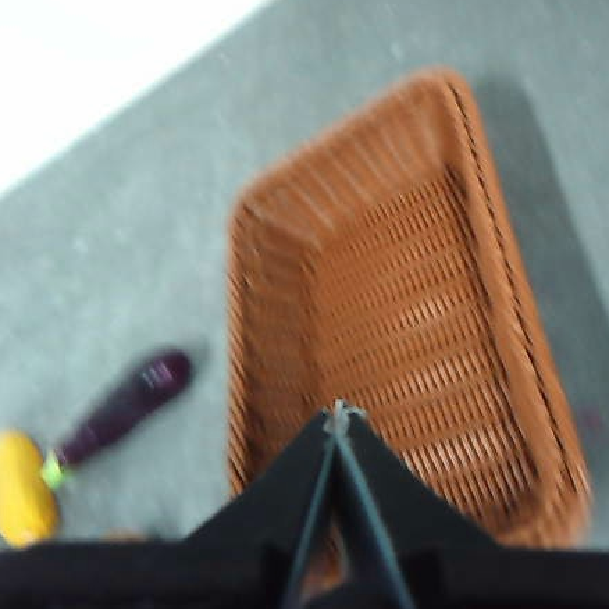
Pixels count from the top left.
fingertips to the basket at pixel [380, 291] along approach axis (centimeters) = 27.9
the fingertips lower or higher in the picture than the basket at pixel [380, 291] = lower
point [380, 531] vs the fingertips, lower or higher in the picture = lower
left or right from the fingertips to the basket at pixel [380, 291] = right
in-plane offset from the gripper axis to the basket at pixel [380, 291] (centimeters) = right: 2.4 / down: 6.9
